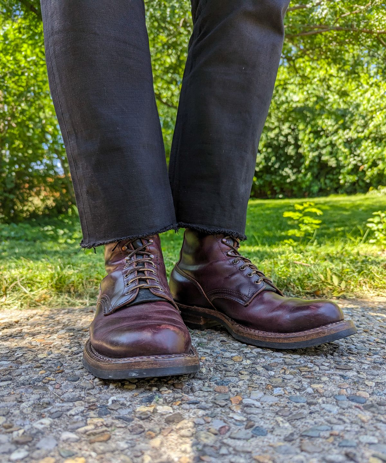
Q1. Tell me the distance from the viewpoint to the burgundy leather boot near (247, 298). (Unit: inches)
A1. approximately 28.3 inches

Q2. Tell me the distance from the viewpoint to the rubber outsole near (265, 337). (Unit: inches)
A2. approximately 27.4 inches

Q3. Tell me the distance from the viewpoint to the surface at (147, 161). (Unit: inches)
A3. approximately 26.6 inches

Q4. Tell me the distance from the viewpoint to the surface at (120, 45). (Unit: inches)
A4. approximately 26.0 inches

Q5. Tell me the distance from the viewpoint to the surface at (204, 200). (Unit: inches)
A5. approximately 29.3 inches

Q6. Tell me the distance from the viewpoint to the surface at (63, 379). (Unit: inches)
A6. approximately 24.6 inches

